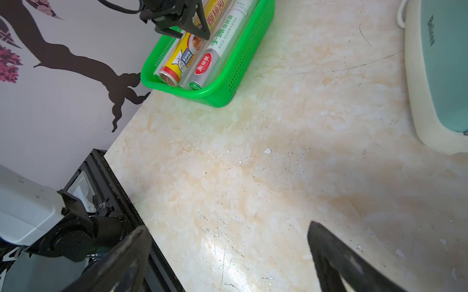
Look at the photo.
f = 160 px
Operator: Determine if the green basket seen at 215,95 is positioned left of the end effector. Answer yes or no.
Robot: Yes.
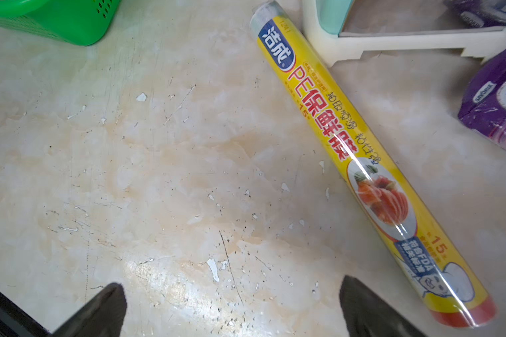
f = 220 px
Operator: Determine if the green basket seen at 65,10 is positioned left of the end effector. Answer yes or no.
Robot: Yes.
